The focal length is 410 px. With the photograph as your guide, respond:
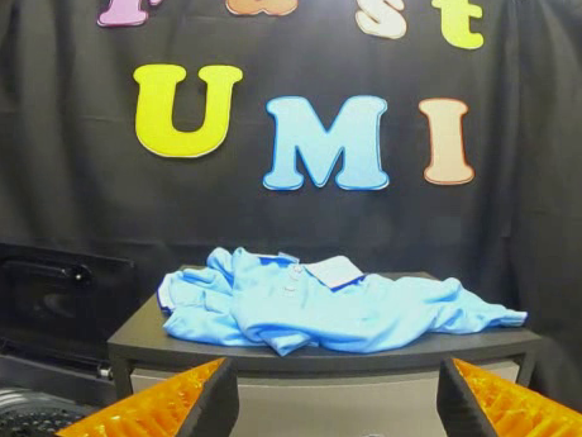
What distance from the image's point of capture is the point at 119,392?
29.4 cm

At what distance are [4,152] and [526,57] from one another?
1.683 metres

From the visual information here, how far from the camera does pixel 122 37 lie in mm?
1123

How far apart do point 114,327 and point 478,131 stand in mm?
1147

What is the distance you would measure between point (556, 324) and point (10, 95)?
1.765 metres

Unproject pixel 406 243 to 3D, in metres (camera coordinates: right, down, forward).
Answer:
(0.334, 0.087, 1.171)

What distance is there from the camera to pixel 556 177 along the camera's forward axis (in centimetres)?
99.1

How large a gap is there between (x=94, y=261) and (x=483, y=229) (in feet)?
3.460

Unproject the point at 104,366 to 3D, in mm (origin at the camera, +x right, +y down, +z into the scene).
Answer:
(-317, 280, 600)

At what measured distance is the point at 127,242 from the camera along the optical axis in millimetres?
1123

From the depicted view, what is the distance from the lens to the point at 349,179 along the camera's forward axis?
117.4cm

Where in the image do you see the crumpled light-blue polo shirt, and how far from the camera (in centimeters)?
[327,313], 34.5 centimeters

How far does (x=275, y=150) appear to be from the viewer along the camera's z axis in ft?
3.865

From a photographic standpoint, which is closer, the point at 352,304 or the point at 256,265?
the point at 352,304

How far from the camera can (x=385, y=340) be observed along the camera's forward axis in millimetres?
310

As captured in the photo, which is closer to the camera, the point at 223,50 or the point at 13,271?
the point at 13,271

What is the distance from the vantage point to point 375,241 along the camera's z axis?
3.855ft

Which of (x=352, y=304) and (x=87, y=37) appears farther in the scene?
(x=87, y=37)
